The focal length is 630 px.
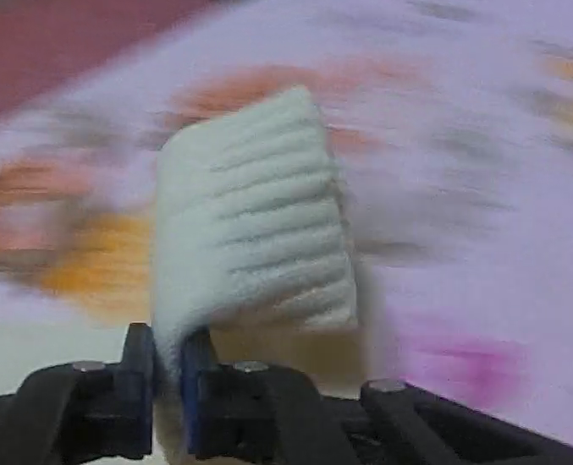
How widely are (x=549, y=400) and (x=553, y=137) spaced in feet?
0.45

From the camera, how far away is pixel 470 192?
270 mm

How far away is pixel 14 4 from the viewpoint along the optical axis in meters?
1.74

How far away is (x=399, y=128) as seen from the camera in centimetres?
31.7

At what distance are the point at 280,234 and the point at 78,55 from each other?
48.25 inches

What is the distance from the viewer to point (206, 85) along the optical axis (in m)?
0.41

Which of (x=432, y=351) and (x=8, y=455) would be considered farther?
(x=432, y=351)

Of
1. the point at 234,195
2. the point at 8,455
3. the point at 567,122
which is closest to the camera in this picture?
the point at 8,455

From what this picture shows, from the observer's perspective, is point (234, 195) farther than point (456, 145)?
No

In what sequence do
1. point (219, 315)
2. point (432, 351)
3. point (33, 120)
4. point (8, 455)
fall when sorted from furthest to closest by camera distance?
point (33, 120), point (432, 351), point (219, 315), point (8, 455)

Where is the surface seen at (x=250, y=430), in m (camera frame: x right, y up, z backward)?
(-0.005, -0.031, -0.095)

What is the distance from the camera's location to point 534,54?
329 mm

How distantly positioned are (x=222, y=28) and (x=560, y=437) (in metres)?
0.38

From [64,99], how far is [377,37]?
241 millimetres

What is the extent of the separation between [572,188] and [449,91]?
99 millimetres

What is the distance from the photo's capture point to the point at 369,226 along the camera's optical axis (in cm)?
27.4

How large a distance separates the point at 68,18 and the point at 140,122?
1250 mm

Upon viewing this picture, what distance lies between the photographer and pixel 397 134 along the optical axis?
0.31 metres

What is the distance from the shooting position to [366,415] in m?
0.09

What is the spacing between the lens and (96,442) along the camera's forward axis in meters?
0.09

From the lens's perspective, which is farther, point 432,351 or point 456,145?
point 456,145

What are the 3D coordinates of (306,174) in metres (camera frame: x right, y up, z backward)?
(0.005, 0.015, -0.165)

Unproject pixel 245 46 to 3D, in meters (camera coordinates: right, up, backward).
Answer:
(-0.027, 0.131, -0.430)
